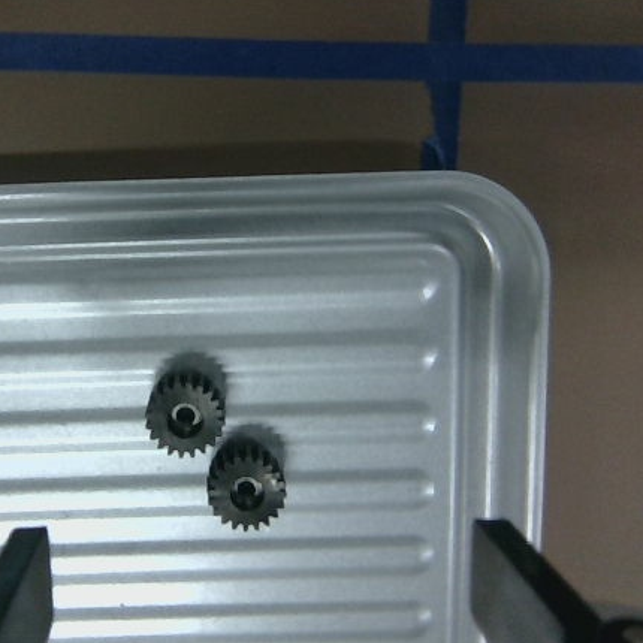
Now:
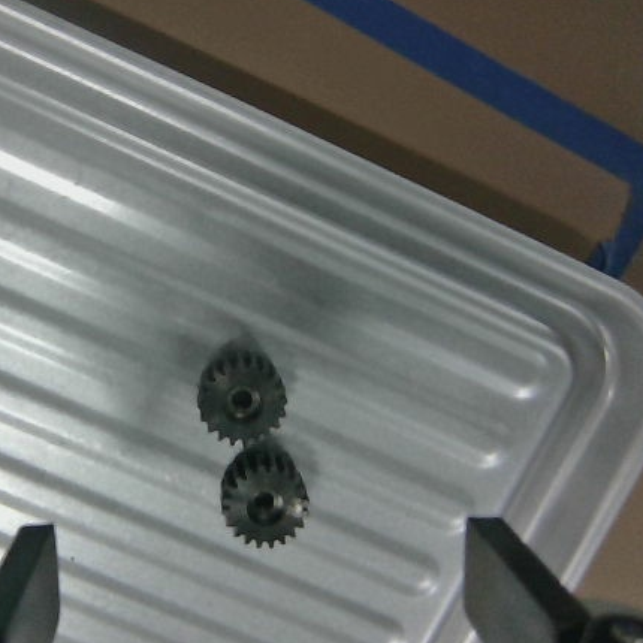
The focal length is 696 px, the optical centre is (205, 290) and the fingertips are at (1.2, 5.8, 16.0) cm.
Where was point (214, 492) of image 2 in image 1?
[206, 498]
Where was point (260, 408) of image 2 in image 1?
[202, 416]
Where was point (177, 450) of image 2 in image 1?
[161, 479]
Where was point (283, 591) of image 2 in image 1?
[306, 553]
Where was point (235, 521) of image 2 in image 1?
[227, 516]
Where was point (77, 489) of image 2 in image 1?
[96, 547]
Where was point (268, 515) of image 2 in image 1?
[252, 499]
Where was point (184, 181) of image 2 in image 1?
[56, 261]
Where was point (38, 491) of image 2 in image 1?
[66, 562]
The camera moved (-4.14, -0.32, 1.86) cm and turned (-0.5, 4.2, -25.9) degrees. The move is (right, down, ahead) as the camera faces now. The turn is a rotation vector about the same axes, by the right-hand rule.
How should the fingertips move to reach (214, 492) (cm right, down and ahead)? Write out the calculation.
Same point in image 1: (206, 498)
Lens distortion: small
With the camera's turn undone = (206, 498) rotated by (0.5, -4.2, 25.9) degrees = (66, 461)
Parallax in x = 66 - 214 = -148 px
Pixels from centre = 66 - 205 = -139 px
Depth = (focal length × move right - pixels from centre × move ahead) / parallax = (696 × (-4.14) - (-139) × 1.86) / (-148) = (-2881.44 - (-258.54)) / (-148) = -2622.9 / (-148) = 17.7 cm
Right of the camera = (x - centre x) × depth / focal length = (214 - 205) × 17.7 / 696 = 0.2 cm
Down from the camera = (y - centre y) × depth / focal length = (492 - 290) × 17.7 / 696 = 5.1 cm
Offset = (right, down, depth) - fingertips = (0.2, 5.1, 17.7) - (1.2, 5.8, 16.0) = (-1.0, -0.7, 1.7) cm
Is that point where the fingertips would close? no
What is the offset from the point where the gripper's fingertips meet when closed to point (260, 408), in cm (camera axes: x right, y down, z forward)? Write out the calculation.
Same point in image 1: (202, 416)
Lens distortion: small
With the camera's turn undone = (202, 416) rotated by (0.5, -4.2, 25.9) degrees = (99, 385)
Parallax in x = 99 - 260 = -161 px
Pixels from centre = 99 - 205 = -106 px
Depth = (focal length × move right - pixels from centre × move ahead) / parallax = (696 × (-4.14) - (-106) × 1.86) / (-161) = (-2881.44 - (-197.16)) / (-161) = -2684.28 / (-161) = 16.7 cm
Right of the camera = (x - centre x) × depth / focal length = (260 - 205) × 16.7 / 696 = 1.3 cm
Down from the camera = (y - centre y) × depth / focal length = (408 - 290) × 16.7 / 696 = 2.8 cm
Offset = (right, down, depth) - fingertips = (1.3, 2.8, 16.7) - (1.2, 5.8, 16.0) = (0.1, -3.0, 0.7) cm
Is that point where the fingertips would close? no
